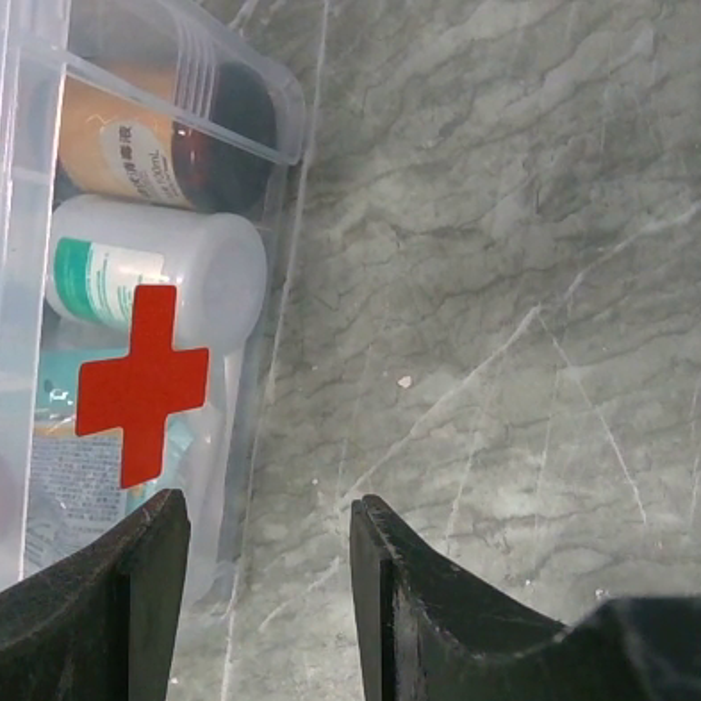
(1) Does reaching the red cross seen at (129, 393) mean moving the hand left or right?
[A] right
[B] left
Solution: B
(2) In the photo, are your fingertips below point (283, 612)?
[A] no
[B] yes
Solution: A
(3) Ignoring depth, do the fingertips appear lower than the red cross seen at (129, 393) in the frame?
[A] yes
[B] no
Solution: A
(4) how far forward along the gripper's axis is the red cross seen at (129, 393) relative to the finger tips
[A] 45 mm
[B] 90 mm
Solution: A
